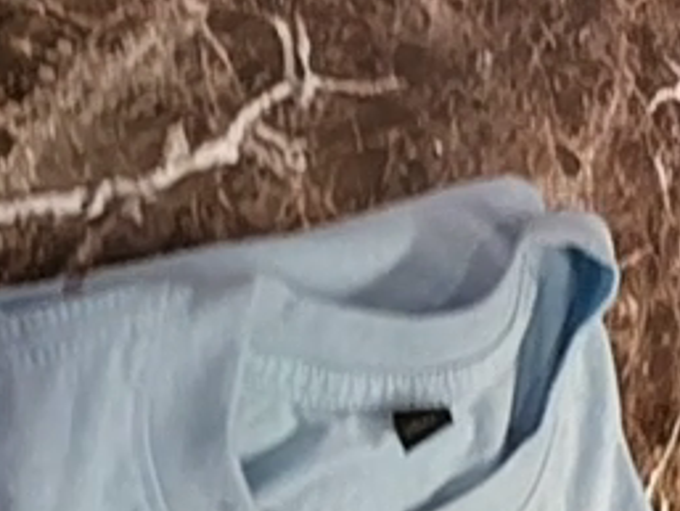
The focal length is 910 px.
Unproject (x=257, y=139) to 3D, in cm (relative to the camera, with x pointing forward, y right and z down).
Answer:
(28.2, -2.5, -3.6)

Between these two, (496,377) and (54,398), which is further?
(496,377)

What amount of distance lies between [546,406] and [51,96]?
0.577ft

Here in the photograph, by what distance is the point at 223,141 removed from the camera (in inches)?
10.77

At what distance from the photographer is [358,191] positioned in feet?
0.99

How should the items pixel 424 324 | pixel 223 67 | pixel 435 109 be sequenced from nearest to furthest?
pixel 424 324, pixel 223 67, pixel 435 109

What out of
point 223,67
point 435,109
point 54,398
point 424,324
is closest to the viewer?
point 54,398

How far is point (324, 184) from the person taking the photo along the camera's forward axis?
294 millimetres

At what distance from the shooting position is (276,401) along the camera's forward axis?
0.23 metres

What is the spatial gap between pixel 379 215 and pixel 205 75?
0.228 feet

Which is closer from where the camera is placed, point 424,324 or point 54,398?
point 54,398

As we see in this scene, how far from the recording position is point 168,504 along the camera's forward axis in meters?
0.20

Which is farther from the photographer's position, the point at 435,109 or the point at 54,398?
the point at 435,109

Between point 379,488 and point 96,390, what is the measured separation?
89 mm

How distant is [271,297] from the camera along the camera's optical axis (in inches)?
9.03

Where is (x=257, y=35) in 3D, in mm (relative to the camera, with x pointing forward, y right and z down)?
(295, -26, -73)

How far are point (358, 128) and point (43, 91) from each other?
0.370 feet

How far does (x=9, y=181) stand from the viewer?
227mm

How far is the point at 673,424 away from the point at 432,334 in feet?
0.58

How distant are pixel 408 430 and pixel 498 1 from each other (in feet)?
0.70

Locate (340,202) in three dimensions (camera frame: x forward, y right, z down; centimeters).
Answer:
(29.6, 0.0, -1.7)

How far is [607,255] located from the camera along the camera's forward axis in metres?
0.29

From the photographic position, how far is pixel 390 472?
0.25m
